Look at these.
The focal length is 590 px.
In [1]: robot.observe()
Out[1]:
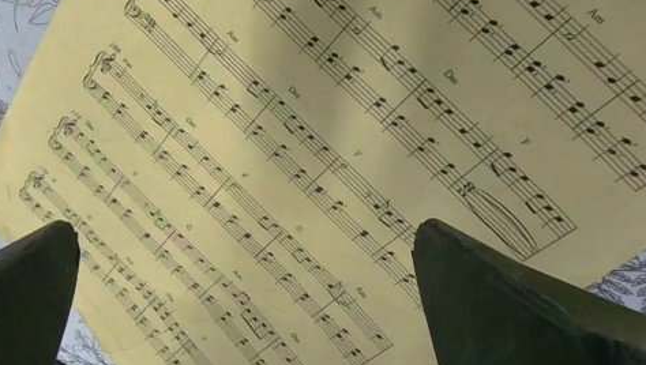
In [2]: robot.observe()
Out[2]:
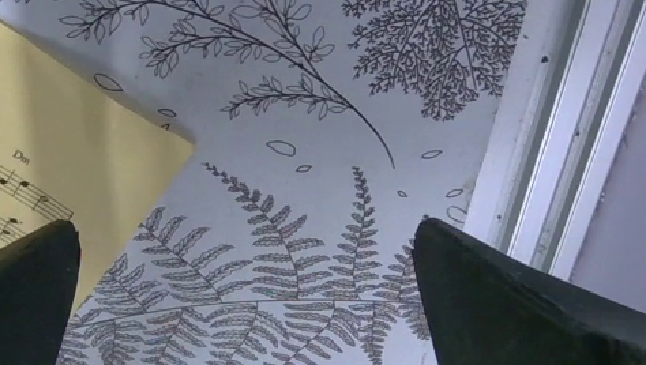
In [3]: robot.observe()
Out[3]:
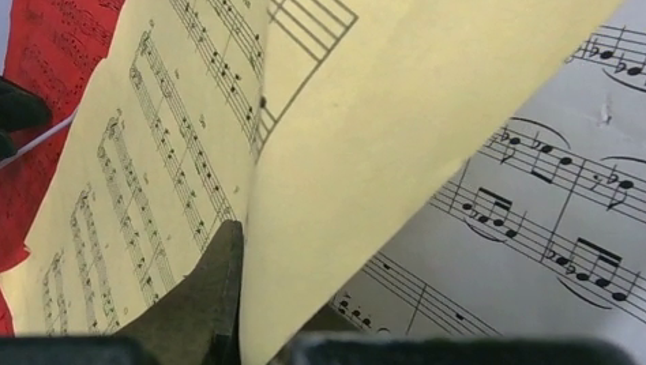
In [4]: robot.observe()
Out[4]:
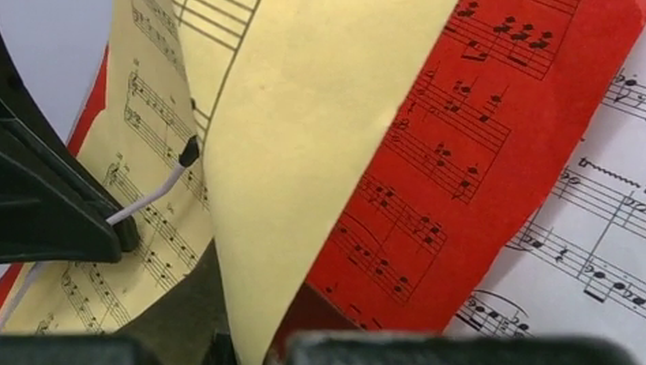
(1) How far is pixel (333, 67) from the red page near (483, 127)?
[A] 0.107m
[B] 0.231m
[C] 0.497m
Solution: [A]
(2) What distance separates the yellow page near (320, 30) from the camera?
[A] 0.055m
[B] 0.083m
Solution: [B]
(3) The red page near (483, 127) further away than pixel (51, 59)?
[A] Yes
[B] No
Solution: [B]
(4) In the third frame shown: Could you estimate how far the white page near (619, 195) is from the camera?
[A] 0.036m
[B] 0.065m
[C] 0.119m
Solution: [C]
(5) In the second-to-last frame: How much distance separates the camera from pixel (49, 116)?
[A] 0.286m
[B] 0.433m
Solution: [A]
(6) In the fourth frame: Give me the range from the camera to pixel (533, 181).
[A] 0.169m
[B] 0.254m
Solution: [A]
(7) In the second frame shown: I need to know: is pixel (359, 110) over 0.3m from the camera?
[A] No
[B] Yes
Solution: [A]
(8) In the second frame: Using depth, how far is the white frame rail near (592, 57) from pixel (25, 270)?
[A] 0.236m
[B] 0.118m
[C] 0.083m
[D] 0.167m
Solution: [D]
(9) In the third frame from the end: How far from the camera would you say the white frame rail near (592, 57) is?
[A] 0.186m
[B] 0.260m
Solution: [A]
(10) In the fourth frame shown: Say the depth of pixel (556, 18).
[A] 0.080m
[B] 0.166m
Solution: [B]
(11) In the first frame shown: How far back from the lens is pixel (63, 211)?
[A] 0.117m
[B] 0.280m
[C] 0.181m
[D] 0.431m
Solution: [B]
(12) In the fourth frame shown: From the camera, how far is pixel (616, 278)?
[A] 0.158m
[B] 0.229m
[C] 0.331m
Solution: [A]
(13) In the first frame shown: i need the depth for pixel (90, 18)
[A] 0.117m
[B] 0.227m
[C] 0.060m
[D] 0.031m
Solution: [B]
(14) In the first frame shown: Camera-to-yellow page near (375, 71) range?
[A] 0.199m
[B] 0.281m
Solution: [A]
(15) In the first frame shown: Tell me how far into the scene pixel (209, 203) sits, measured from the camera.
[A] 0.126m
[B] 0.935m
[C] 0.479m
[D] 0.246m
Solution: [D]
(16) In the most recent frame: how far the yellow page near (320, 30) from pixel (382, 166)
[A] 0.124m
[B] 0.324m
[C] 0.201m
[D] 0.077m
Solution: [A]
